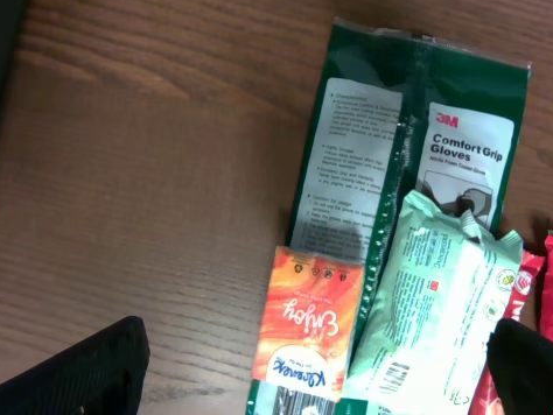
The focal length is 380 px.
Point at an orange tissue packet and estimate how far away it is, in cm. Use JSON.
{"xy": [310, 309], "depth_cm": 20.2}
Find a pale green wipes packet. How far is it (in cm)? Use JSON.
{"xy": [450, 268], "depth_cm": 21.1}
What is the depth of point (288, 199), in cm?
24.7
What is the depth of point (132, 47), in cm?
24.9
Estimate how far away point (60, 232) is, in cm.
23.9
